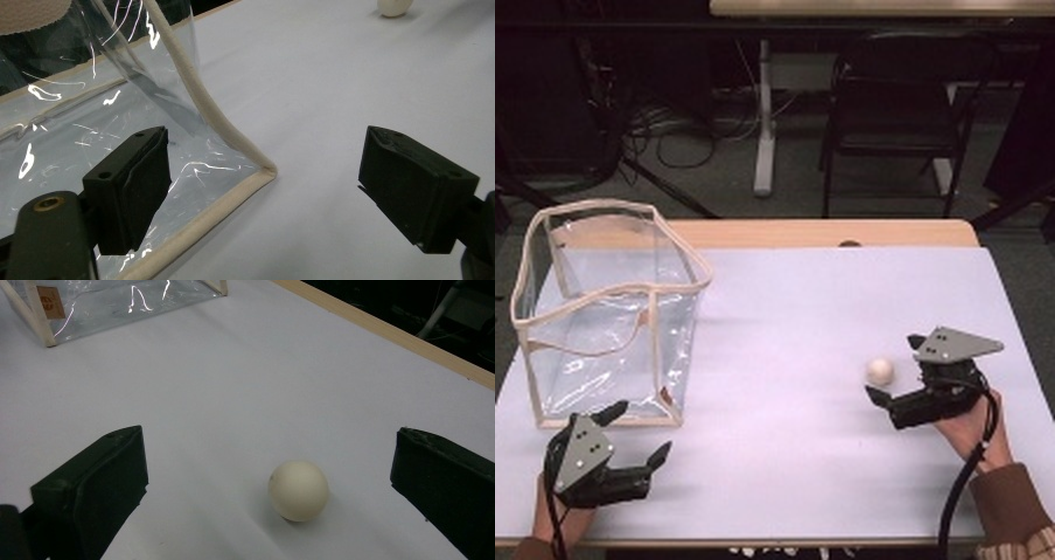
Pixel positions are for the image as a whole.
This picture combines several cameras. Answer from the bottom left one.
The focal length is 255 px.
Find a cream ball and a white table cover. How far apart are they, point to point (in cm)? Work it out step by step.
Cream ball: at (298, 490), depth: about 15.3 cm
White table cover: at (234, 385), depth: about 26.0 cm
Gap in the image plane: about 8.9 cm
Depth gap = 26.0 - 15.3 = 10.7 cm
Straight-line distance = sqrt(gap in the image plane^2 + depth gap^2) = sqrt(8.9^2 + 10.7^2) = 13.9 cm
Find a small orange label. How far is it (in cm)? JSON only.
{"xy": [49, 301], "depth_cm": 26.4}
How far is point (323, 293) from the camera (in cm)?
47.5
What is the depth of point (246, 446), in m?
0.213
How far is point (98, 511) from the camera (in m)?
0.061
